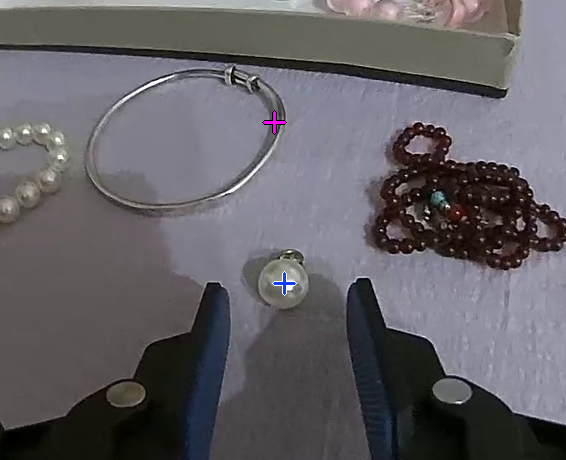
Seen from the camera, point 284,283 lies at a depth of 13.5 cm.
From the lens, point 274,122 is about 17.7 cm away.
